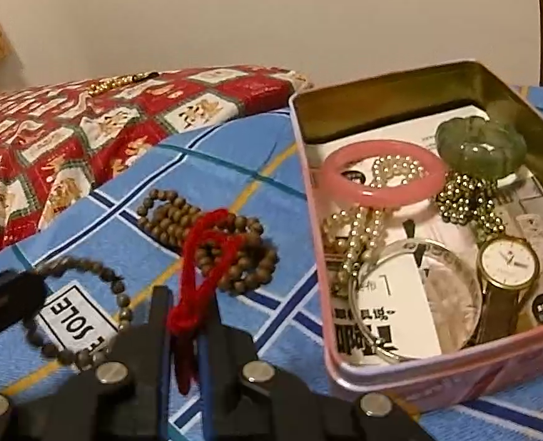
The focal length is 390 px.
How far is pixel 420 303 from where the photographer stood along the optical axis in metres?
0.170

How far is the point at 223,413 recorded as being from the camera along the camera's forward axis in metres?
0.071

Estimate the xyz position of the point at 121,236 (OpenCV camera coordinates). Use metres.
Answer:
(-0.103, 0.011, 0.250)

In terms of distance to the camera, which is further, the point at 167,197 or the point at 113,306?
the point at 167,197

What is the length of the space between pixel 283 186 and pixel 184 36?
5.073ft

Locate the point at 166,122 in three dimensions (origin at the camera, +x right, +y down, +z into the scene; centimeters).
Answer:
(-11.6, -11.0, 40.9)

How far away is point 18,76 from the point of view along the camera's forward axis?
178.0 cm

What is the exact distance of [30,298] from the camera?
13.4cm

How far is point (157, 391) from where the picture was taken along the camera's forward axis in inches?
2.87

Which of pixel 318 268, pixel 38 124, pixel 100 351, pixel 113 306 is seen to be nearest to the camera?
pixel 318 268

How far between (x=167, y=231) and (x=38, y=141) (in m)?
0.362

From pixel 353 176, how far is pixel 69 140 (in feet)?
1.141

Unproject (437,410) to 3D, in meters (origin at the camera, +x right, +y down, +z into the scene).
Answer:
(0.072, 0.076, 0.133)

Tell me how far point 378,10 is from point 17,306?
4.214ft

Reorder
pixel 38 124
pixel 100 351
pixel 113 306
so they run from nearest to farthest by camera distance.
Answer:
pixel 100 351
pixel 113 306
pixel 38 124

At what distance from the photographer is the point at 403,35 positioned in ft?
3.634

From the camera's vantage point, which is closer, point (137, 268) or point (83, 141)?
point (137, 268)

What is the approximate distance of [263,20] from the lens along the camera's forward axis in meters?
1.315

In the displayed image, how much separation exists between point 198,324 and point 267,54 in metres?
1.480

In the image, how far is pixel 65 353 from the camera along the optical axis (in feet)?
0.600

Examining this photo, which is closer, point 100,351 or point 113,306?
point 100,351

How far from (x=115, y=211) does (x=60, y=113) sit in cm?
42.0

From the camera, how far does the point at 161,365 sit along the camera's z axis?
0.081 metres
